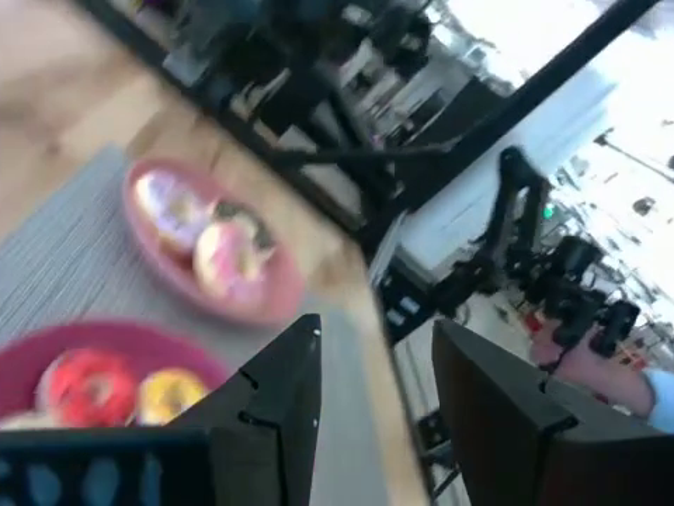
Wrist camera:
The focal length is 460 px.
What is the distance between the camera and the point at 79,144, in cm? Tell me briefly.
From where the picture was taken, the point at 79,144 is about 41 centimetres away.
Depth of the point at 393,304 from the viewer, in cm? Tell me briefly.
The point at 393,304 sits 91 centimetres from the camera.
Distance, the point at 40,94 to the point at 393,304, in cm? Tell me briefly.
The distance from the point at 40,94 to the point at 393,304 is 68 centimetres.
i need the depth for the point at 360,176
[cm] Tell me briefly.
Looking through the camera, the point at 360,176 is about 89 centimetres away.
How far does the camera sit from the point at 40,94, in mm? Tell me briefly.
The camera sees the point at 40,94 at a depth of 413 millimetres.
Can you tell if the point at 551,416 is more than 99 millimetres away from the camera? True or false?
false
